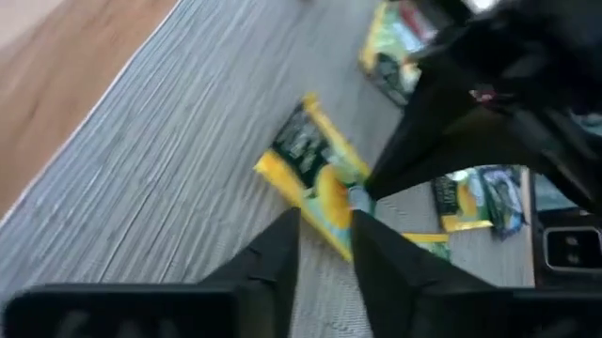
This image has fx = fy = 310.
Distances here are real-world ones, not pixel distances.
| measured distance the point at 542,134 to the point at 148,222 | 16.1 cm |
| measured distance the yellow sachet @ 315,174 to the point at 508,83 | 9.0 cm |
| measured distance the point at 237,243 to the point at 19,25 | 9.8 cm |
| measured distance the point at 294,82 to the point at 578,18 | 11.4 cm |
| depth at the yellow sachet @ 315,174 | 14.4 cm |
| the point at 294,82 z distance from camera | 15.8 cm |
